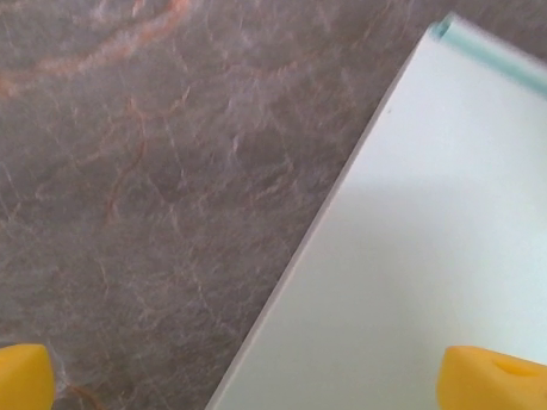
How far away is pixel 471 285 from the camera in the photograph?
14.5cm

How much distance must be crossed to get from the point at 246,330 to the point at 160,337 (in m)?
0.026

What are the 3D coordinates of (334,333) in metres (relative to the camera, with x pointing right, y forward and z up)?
(0.017, 0.136, -0.037)

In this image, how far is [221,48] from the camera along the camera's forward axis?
0.168m

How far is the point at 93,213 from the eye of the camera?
0.485 ft

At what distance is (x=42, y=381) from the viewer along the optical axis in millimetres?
89

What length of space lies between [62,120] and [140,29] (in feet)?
0.145

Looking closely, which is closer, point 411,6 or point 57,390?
point 57,390

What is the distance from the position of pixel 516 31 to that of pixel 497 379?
0.515 ft

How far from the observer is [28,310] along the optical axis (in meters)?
0.138

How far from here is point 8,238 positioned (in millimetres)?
142

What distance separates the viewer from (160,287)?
0.477 ft

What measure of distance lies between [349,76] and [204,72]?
5.3 centimetres

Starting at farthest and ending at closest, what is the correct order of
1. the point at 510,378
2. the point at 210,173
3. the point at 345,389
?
the point at 210,173 > the point at 345,389 > the point at 510,378

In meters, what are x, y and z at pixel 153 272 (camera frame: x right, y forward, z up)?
(-0.038, 0.146, -0.021)

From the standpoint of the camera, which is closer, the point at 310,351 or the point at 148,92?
the point at 310,351

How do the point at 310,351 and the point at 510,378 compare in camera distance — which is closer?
the point at 510,378

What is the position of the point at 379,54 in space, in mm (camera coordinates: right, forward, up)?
(39, 177, 56)

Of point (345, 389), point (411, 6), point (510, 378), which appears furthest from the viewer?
point (411, 6)

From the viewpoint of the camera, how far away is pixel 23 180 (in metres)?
0.147

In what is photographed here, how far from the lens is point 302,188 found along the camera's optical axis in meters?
0.160

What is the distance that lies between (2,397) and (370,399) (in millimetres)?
96

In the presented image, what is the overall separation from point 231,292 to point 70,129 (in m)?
0.077
